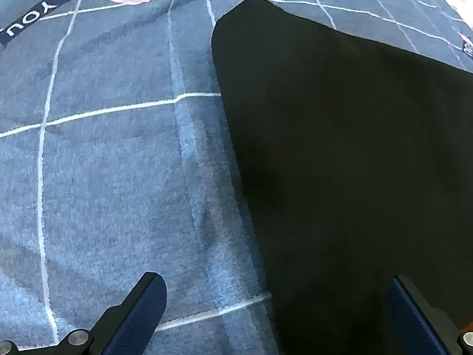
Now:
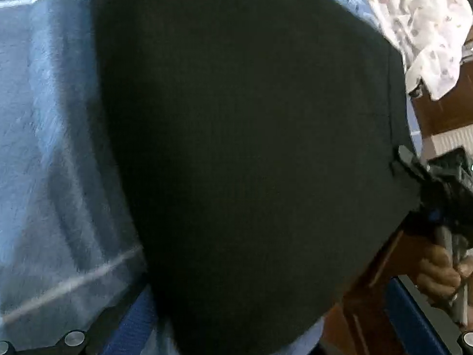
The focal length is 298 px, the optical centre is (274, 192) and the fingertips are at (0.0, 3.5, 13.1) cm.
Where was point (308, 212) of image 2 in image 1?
[424, 267]
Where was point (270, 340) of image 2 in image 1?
out of view
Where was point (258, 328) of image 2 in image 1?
out of view
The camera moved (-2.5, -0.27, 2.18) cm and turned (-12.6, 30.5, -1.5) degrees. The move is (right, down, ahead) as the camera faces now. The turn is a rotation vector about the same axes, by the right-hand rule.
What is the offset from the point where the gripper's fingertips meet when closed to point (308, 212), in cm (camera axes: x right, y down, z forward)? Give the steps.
Same point in image 1: (424, 267)
Lens distortion: too large to triangulate
Estimated depth ≈ 14.6 cm
Right of the camera = (x - centre x) × depth / focal length = (308 - 274) × 14.6 / 298 = 1.7 cm
Down from the camera = (y - centre y) × depth / focal length = (212 - 192) × 14.6 / 298 = 1.0 cm
From the fingertips = (right, down, depth) - fingertips = (1.7, 1.0, 14.6) - (0.0, 3.5, 13.1) = (1.7, -2.5, 1.5) cm
Between the fingers? no
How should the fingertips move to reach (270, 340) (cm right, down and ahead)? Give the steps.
Same point in image 1: out of view, so can't triangulate
Estimated depth ≈ 12.0 cm
Right of the camera ≈ -0.2 cm
Down from the camera ≈ 6.5 cm
From the fingertips = (right, down, depth) - fingertips = (-0.2, 6.5, 12.0) - (0.0, 3.5, 13.1) = (-0.2, 3.0, -1.1) cm
Between the fingers? no
